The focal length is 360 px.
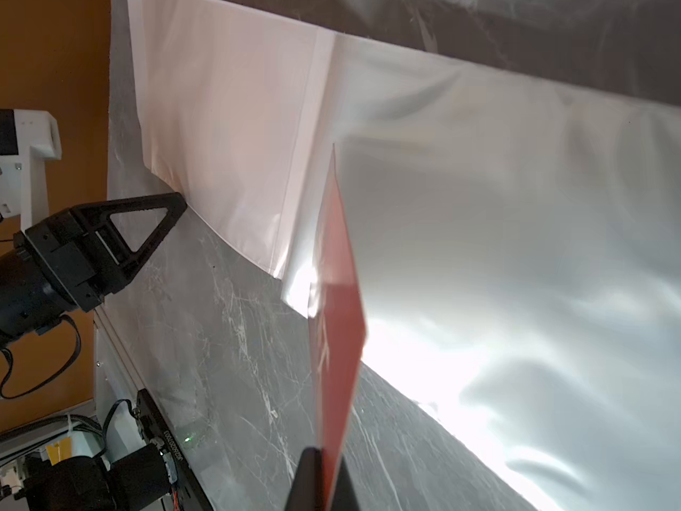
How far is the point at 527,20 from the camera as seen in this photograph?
14.7cm

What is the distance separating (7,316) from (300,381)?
0.21m

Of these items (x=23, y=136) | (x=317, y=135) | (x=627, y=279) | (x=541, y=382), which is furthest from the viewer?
(x=23, y=136)

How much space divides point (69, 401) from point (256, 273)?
67.4 centimetres

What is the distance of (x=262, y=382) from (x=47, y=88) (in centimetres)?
43.0

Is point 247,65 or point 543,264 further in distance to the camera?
point 247,65

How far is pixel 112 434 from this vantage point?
62.3cm

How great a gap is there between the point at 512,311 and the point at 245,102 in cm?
21.1

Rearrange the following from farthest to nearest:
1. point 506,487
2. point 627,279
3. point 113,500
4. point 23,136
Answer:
point 113,500 > point 23,136 > point 506,487 > point 627,279

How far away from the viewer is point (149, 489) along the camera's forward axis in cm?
42.2

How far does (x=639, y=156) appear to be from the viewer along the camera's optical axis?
13.0 cm

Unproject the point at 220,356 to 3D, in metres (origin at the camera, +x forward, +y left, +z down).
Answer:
(0.345, 0.120, 0.092)

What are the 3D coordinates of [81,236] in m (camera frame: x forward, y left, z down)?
(0.252, 0.190, -0.013)

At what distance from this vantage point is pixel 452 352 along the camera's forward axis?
0.563ft

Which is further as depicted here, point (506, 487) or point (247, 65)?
point (247, 65)

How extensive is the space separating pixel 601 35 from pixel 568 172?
0.146 feet

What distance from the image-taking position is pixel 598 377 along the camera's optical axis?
14.0 cm

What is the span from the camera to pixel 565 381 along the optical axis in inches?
5.73

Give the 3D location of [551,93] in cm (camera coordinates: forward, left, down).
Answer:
(14.4, -8.1, -5.8)

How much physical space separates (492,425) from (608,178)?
0.11 m

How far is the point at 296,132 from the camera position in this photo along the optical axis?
0.23 meters

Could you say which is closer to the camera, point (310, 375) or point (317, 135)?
point (317, 135)

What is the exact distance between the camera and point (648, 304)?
12.7cm
